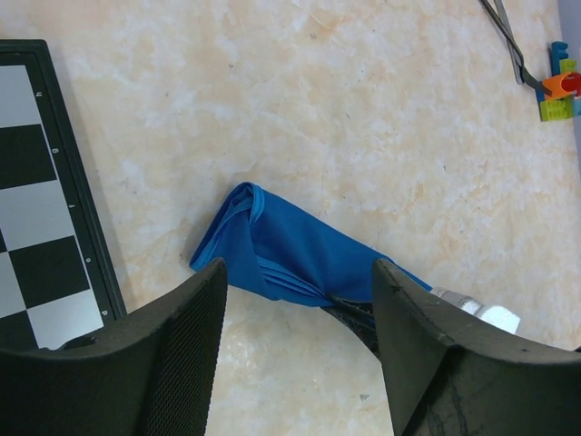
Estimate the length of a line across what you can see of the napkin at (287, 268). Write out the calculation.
Physical size ≈ 8.1 cm
Edges: (271, 299), (314, 217)
Size in pixels = √((314 − 271)² + (299 − 217)²) = 93 px
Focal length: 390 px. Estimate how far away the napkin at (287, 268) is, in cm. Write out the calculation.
Distance = focal length × physical size ÷ size in pixels = 390 × 8.1 ÷ 93 = 34.0 cm
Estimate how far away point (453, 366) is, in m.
0.07
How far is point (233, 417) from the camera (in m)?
0.31
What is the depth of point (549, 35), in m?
0.66
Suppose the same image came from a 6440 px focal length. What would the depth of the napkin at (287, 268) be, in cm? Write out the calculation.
Distance = focal length × physical size ÷ size in pixels = 6440 × 8.1 ÷ 93 = 560.9 cm
